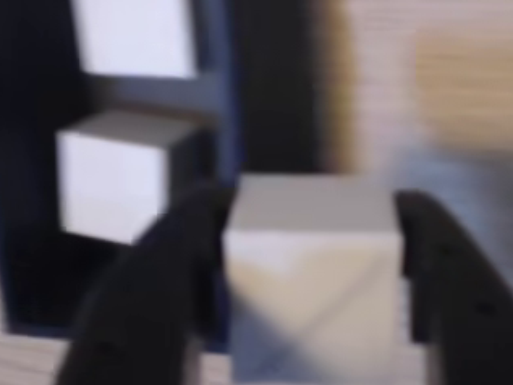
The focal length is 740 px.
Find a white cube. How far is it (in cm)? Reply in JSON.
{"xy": [314, 241], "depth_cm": 11.7}
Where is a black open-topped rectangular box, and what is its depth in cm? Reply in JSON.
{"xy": [26, 84], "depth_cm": 16.6}
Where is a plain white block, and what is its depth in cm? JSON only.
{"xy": [130, 4], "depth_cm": 15.1}
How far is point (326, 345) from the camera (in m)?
0.123
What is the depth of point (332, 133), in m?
0.177
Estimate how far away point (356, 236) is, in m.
0.117
